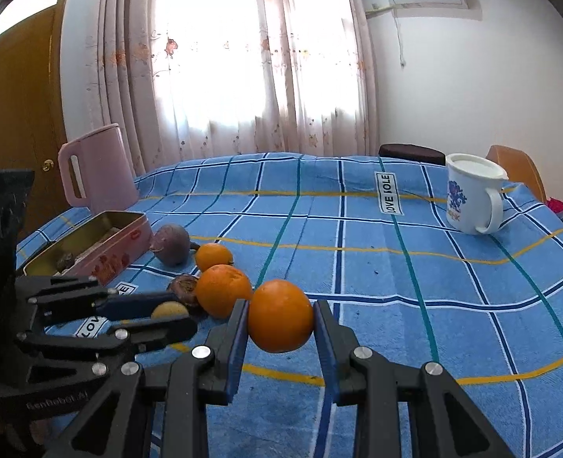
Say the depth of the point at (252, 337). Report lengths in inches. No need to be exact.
Estimated at 4 inches.
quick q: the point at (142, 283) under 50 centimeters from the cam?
yes
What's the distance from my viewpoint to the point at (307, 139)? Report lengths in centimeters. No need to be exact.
Maybe 168 centimeters.
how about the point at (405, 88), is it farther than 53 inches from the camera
yes
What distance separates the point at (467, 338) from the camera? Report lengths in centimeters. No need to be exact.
It's 13 centimeters away.
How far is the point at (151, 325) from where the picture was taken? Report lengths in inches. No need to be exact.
4 inches, roughly.
